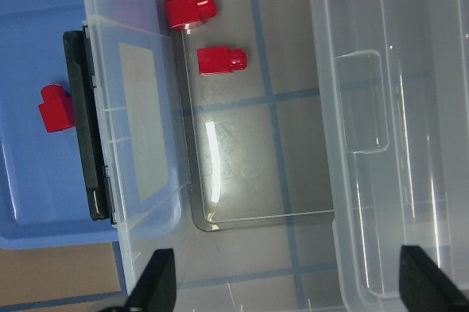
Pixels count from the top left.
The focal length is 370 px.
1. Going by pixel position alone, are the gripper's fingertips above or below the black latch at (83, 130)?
below
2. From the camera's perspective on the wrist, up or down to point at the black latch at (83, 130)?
up
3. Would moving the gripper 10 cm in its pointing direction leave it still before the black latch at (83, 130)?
yes
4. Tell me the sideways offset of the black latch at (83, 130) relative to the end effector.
17.0 cm to the left
